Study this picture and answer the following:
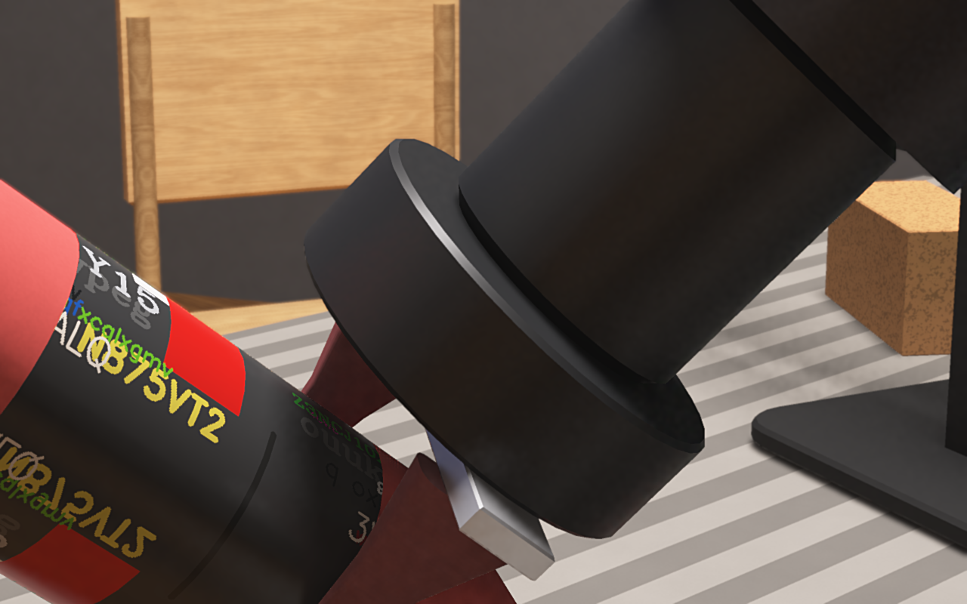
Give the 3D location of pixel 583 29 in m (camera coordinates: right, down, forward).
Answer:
(0.198, -0.540, 3.901)

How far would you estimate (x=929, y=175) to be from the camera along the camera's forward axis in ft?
12.21

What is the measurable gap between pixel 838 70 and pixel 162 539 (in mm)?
144

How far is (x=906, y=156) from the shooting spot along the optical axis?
3.73 meters

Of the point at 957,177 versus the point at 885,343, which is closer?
the point at 957,177

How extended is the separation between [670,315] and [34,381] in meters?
0.11

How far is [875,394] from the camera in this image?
917mm

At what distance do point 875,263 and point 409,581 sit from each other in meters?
0.74

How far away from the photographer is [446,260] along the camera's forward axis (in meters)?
0.34

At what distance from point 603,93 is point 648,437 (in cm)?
6.2

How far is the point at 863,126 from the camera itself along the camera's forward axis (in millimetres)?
346

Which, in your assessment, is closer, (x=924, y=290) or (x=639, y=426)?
(x=639, y=426)

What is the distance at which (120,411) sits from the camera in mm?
346

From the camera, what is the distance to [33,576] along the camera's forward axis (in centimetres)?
35.8

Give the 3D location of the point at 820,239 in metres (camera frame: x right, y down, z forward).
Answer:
(0.222, -0.041, 1.297)

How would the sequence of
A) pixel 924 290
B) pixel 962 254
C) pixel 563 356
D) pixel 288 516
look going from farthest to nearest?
pixel 924 290
pixel 962 254
pixel 288 516
pixel 563 356

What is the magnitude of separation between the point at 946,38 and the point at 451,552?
12.5 centimetres

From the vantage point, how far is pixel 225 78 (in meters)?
2.32

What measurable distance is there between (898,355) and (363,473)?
27.12 inches

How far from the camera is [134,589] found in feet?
1.17

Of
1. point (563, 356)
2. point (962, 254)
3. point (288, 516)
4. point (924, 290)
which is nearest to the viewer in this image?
point (563, 356)

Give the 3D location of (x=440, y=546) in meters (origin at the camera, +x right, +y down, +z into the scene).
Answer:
(-0.008, 0.044, 0.356)
